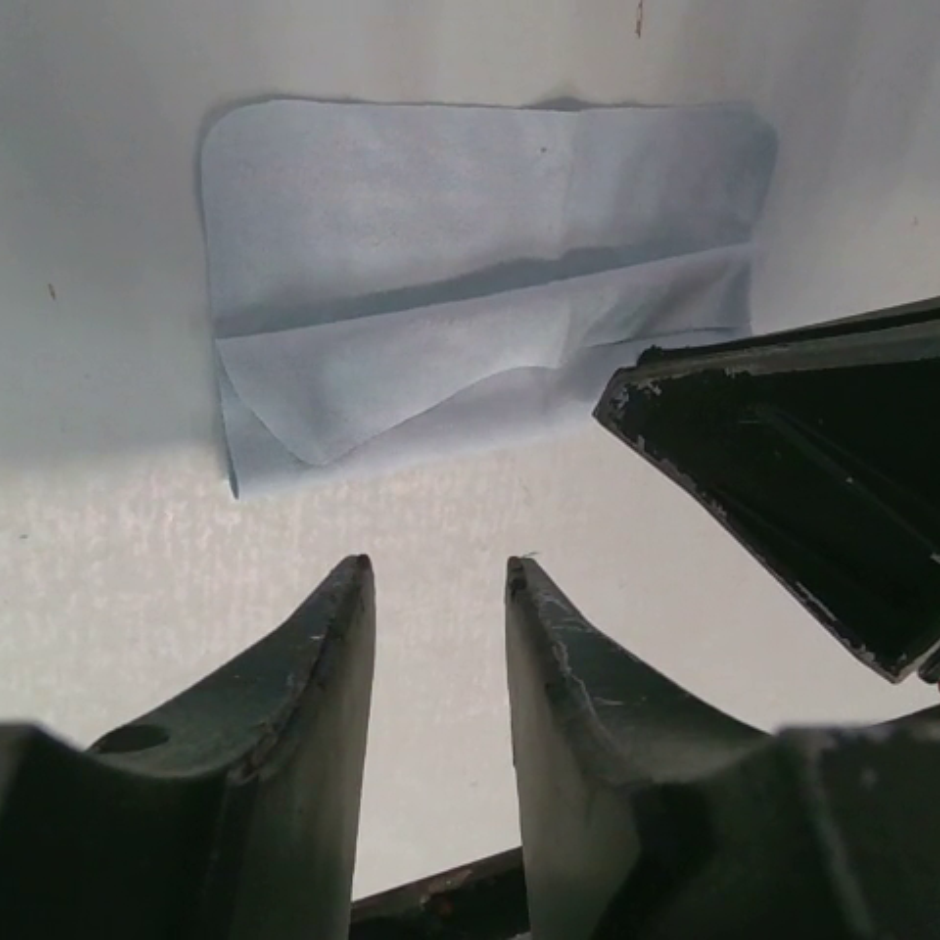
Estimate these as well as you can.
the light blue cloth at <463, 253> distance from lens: 175 millimetres.
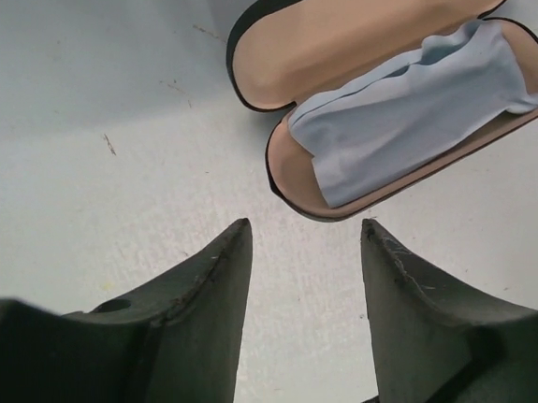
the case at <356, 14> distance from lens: 198 millimetres.
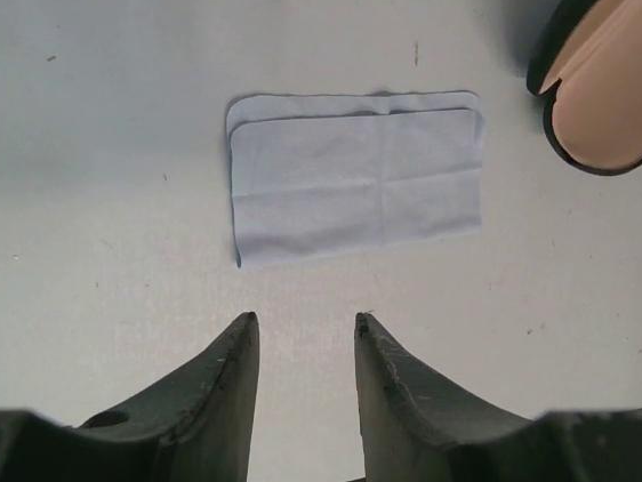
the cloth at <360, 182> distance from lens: 234 millimetres.
